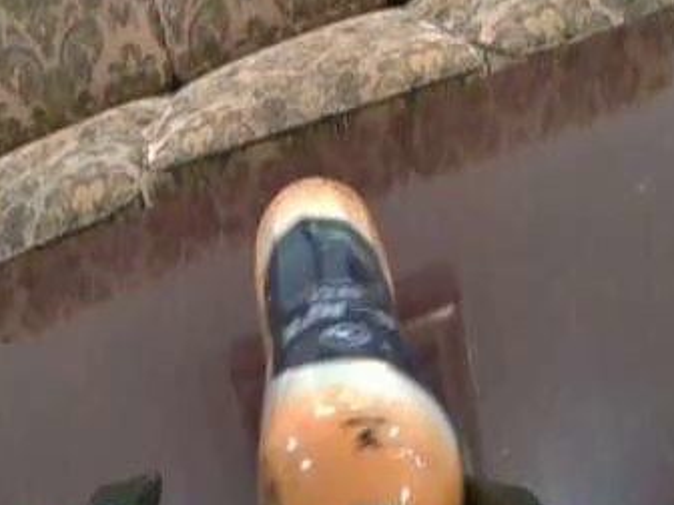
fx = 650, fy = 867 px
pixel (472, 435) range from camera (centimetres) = 26
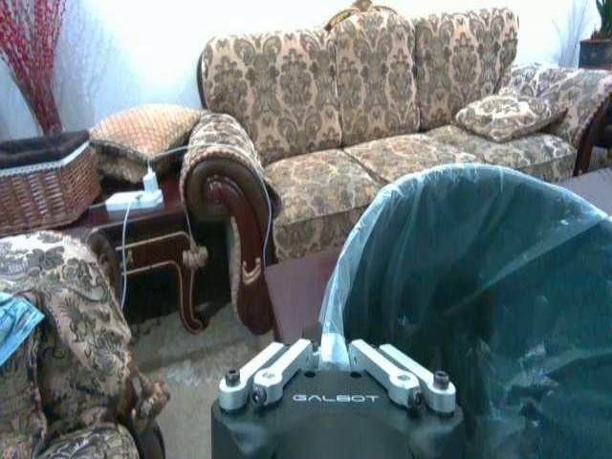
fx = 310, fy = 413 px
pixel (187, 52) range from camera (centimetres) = 185
